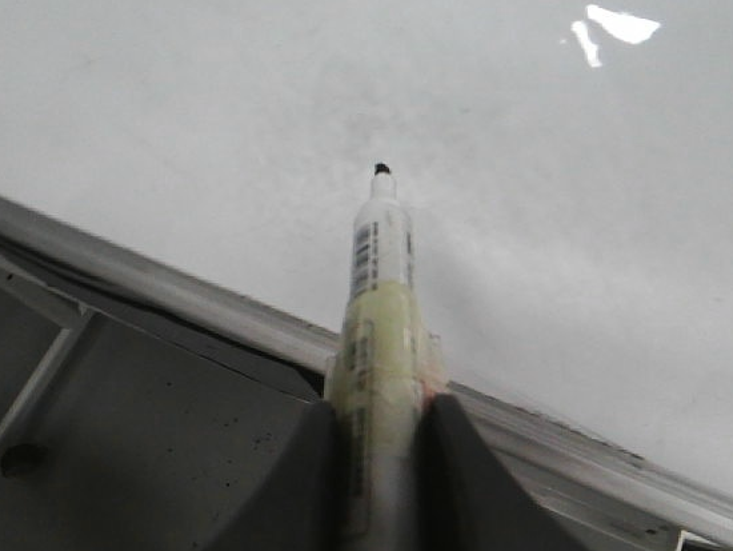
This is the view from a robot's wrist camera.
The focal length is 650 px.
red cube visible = no
how much farther point x=203, y=371 is than the marker @ x=380, y=274 (inches) = 41.8
point x=632, y=496 depth estimate (inches) = 9.5
